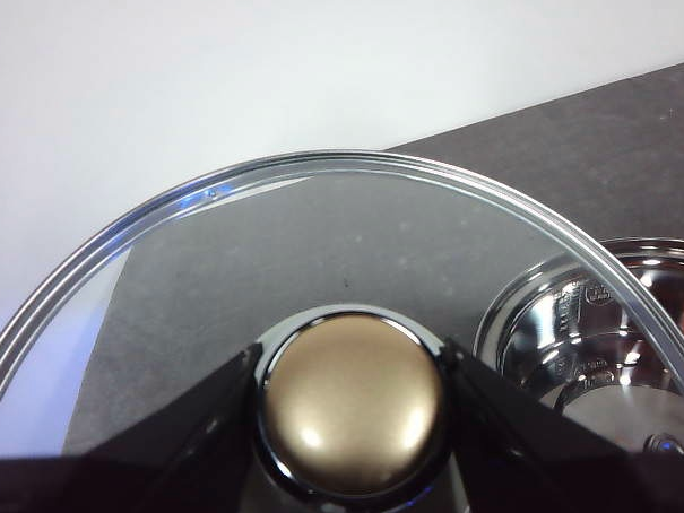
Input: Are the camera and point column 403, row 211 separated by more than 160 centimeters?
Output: No.
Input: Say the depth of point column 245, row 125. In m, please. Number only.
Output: 0.786
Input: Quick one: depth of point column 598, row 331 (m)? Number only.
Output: 0.386
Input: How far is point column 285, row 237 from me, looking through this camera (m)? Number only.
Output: 0.758
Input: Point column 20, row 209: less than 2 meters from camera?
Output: Yes.
